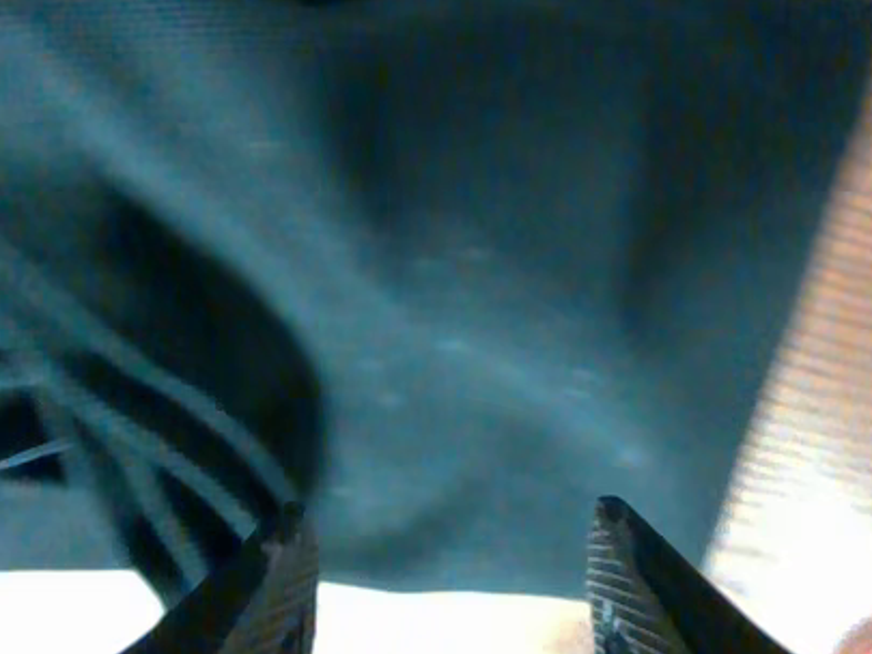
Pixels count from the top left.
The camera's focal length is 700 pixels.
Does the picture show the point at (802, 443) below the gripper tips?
no
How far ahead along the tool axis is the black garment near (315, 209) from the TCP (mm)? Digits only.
64
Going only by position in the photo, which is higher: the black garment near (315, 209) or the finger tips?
the black garment near (315, 209)
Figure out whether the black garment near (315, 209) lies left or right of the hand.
left
